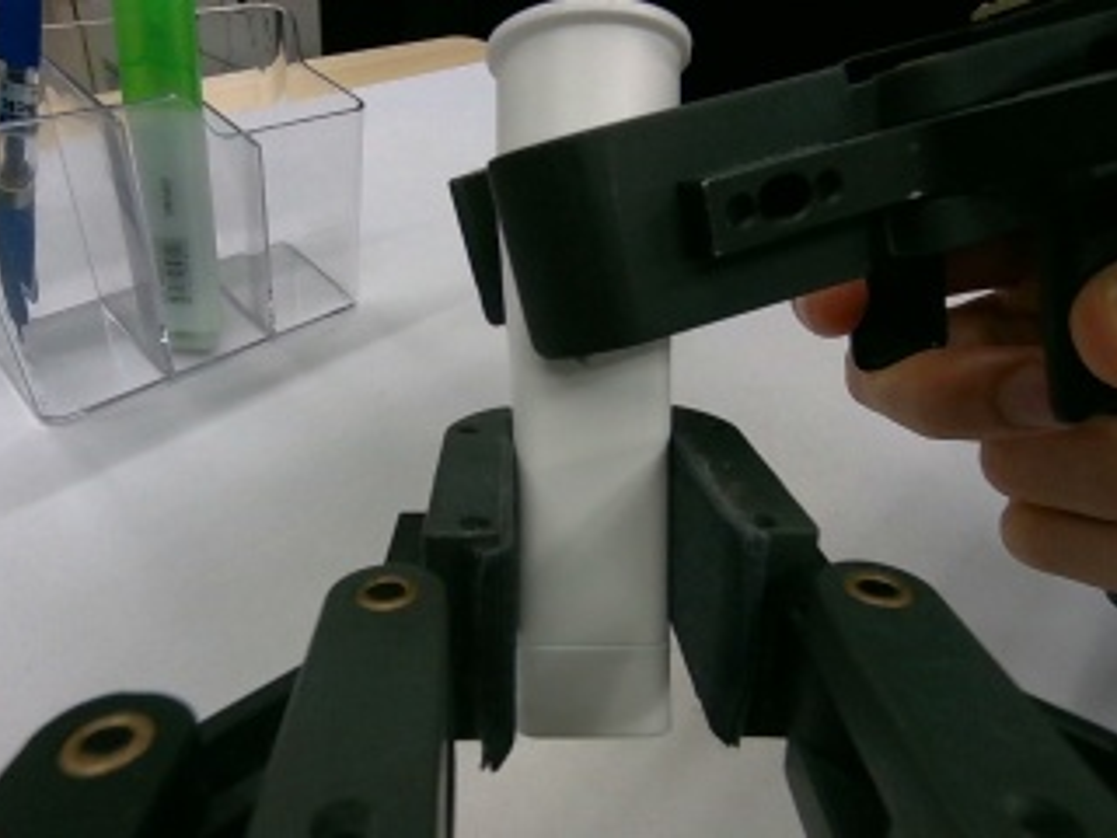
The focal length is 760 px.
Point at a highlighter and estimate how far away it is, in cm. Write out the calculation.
Pixel: (151, 78)
Endpoints: (136, 178), (209, 172)
Span in pixels = sqrt((209 - 136)^2 + (178 - 172)^2) = 73 px
Real span ≈ 2.1 cm
Distance = focal length * real span / span in pixels = 760 * 2.1 / 73 = 21.9 cm
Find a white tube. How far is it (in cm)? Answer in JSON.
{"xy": [588, 57], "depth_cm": 8.4}
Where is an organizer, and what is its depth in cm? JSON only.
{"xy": [75, 322], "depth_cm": 23.3}
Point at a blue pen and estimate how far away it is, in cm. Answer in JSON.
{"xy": [12, 103], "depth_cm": 22.6}
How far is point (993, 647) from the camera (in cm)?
24.7
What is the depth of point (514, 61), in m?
0.086
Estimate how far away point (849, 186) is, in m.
0.082
